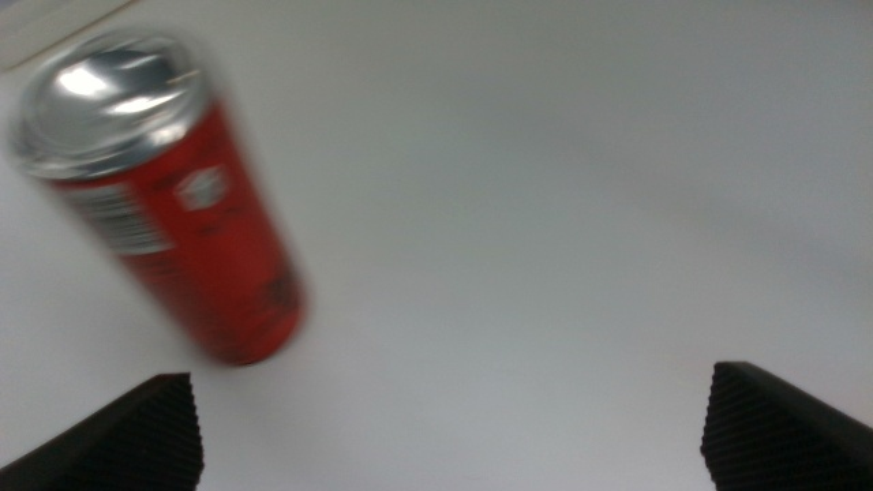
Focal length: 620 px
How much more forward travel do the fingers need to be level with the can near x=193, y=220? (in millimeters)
97 mm

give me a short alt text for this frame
A blurry wrist-camera view of a red and silver can on a pale surface, with dark gripper tips at the lower corners.

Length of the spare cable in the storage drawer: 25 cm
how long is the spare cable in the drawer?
The spare cable is noted as 25 cm long.

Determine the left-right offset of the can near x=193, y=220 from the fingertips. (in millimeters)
88 mm left

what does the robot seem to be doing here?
It looks like the open gripper may be about to pick something up, though nothing is in its grasp yet.

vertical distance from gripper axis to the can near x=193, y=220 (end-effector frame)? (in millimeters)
9 mm up

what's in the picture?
A red can with a shiny silver end and a barcode stands on a plain whitish surface, with two black ridged gripper fingers at the bottom edge.

